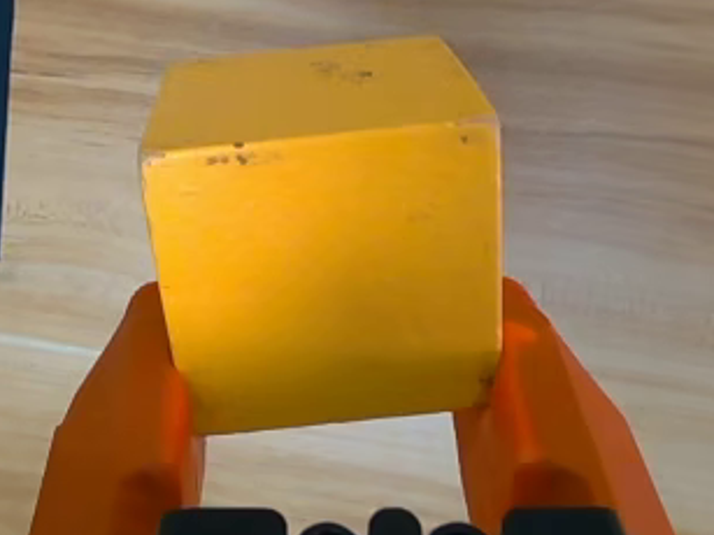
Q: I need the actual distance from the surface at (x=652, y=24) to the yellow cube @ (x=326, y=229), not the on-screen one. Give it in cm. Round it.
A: 21
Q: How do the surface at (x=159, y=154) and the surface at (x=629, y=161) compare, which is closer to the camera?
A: surface at (x=159, y=154)
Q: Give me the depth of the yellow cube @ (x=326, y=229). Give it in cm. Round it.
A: 11
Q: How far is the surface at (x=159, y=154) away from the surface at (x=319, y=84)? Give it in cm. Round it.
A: 3
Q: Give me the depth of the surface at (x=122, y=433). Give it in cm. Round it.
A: 11
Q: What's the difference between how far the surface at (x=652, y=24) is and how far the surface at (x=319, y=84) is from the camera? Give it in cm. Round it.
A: 16
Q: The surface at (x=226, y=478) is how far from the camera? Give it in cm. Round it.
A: 33
